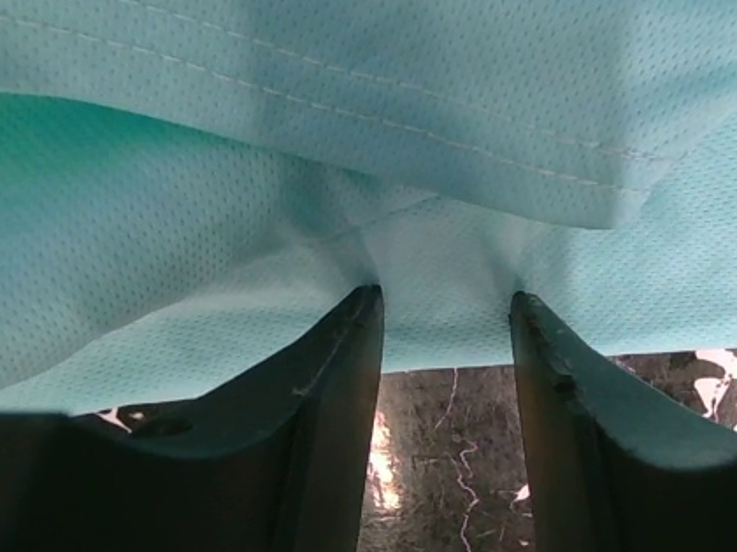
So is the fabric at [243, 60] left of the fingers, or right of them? Easy: left.
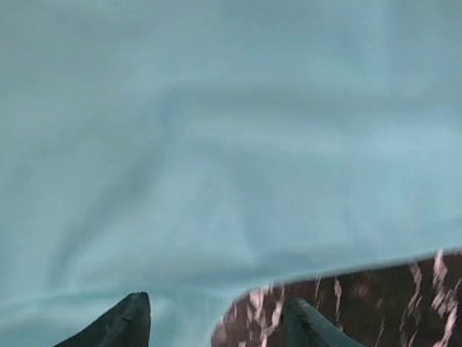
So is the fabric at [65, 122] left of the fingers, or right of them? Easy: left.
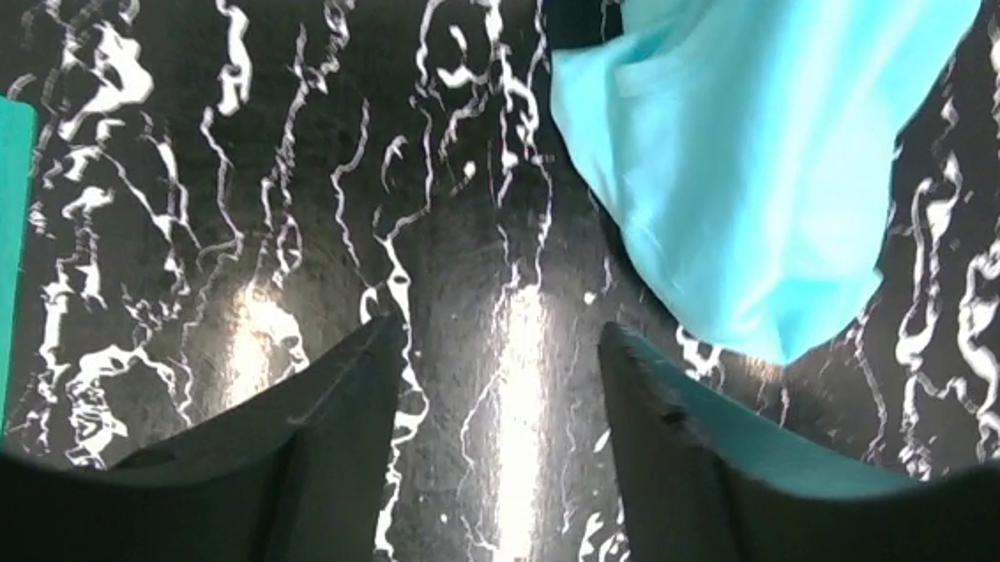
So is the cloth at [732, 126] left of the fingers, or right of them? Easy: right.
